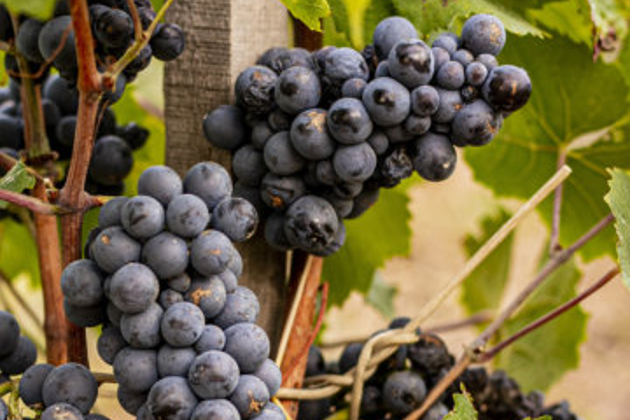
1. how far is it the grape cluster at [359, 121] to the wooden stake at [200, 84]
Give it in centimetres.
9.3
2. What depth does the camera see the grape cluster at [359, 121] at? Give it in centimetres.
60.4
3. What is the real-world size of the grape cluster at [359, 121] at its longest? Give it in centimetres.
12.8
